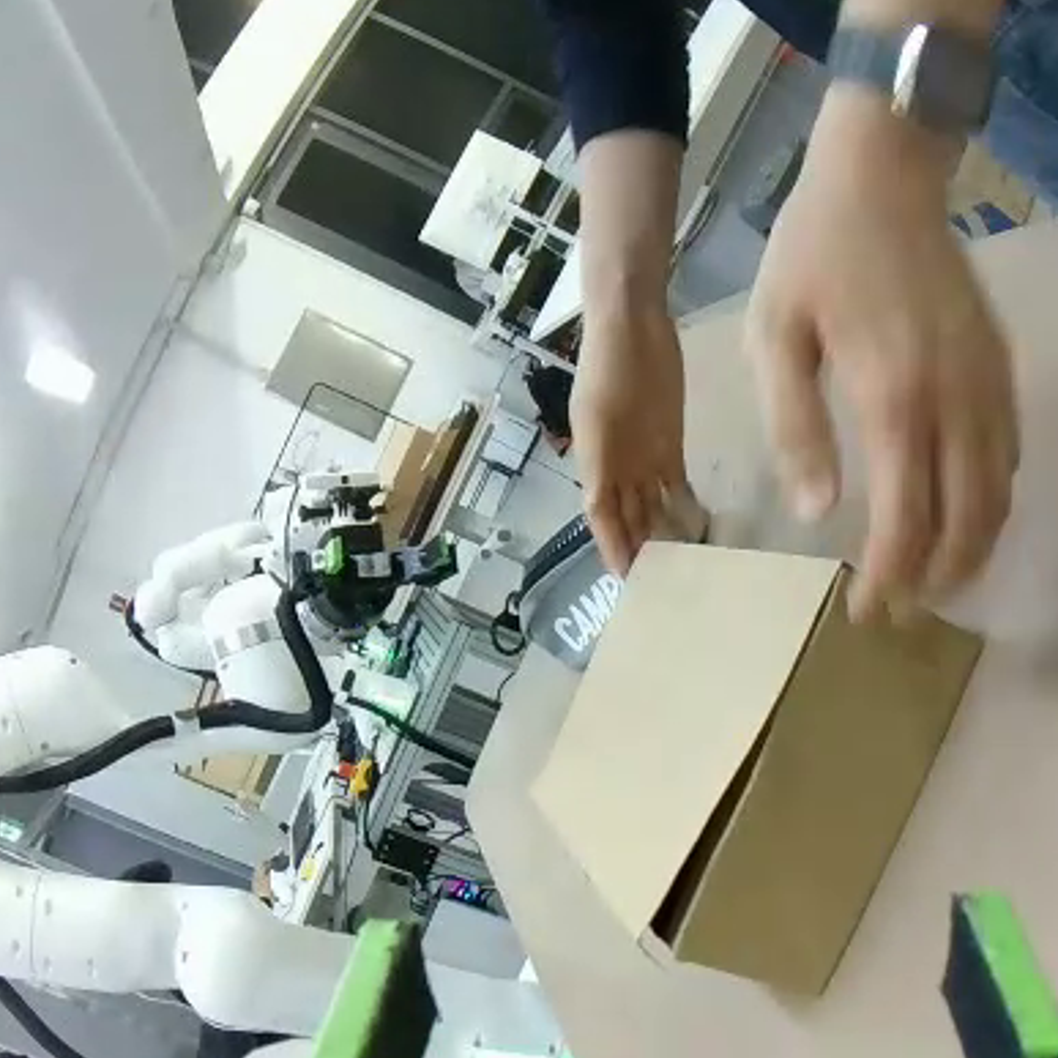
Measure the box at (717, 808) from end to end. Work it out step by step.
Real size ~ 18.7 cm
Opposite edges: (653, 948), (831, 561)
Size in pixels = sqrt((831 - 653)**2 + (948 - 561)**2) = 426 px
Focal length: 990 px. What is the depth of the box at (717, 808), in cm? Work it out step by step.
Distance = focal length * real size / size in pixels = 990 * 18.7 / 426 = 43.5 cm
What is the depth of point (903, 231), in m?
0.314
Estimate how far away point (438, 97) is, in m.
5.497
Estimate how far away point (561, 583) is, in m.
0.828
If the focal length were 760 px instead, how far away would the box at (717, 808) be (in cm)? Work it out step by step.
Distance = focal length * real size / size in pixels = 760 * 18.7 / 426 = 33.4 cm
